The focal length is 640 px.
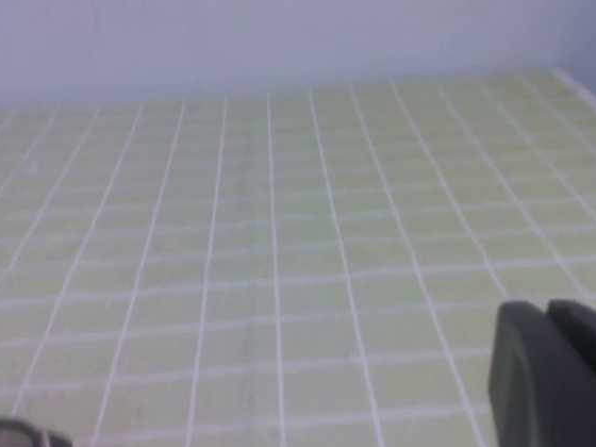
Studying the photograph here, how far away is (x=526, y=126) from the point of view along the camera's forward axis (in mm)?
682

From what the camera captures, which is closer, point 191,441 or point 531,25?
point 191,441

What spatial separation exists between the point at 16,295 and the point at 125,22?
36.7 cm

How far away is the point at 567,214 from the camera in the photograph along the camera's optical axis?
0.528m

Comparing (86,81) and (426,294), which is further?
(86,81)

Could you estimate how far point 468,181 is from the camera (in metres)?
0.584

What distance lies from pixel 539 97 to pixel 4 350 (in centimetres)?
61.5

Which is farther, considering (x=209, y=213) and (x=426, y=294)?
(x=209, y=213)

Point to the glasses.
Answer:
(3, 440)

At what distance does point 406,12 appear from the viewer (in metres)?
0.737

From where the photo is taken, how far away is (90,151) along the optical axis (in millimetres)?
652

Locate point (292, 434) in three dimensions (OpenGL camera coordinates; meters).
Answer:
(-0.003, -0.112, -0.342)

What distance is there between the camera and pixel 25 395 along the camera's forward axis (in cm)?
38.4

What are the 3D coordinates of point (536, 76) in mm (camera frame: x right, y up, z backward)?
(296, 183, -810)

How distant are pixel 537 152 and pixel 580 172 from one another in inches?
1.99

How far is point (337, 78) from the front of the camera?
0.773 meters

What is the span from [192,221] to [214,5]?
295mm

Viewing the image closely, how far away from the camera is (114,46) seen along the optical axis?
724 millimetres
